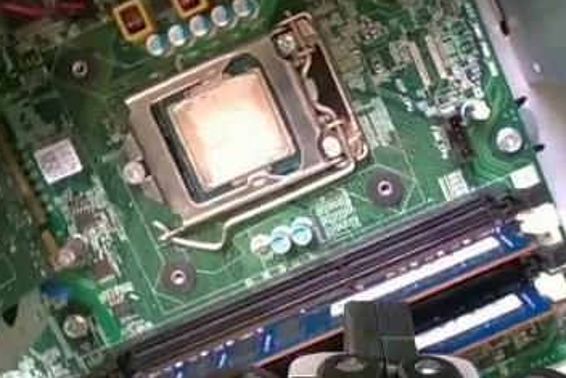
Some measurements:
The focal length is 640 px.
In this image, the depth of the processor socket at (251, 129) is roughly 0.201 meters.
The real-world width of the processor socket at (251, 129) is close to 0.070 meters.
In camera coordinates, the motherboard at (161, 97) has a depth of 0.200 meters.
